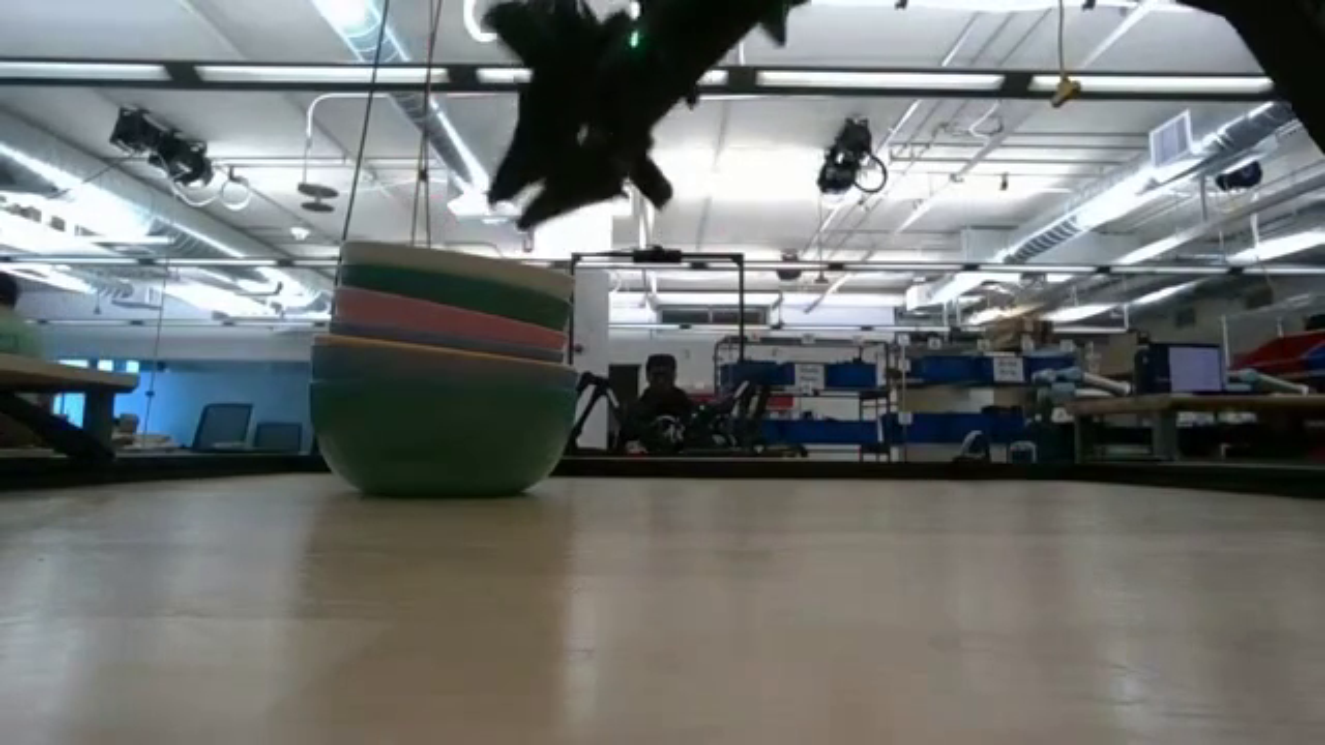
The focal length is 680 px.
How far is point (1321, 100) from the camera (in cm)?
38.5
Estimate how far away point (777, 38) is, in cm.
42.3
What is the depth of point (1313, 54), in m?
0.376
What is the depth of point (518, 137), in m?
0.424
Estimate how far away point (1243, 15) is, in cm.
40.0
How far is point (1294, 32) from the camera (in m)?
0.379
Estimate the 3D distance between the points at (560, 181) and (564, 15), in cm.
10.2
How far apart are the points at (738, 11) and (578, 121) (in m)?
0.117
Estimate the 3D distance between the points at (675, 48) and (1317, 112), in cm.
37.4
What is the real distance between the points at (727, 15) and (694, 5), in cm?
2.1
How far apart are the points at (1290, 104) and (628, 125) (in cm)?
39.6
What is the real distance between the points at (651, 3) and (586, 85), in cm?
8.1
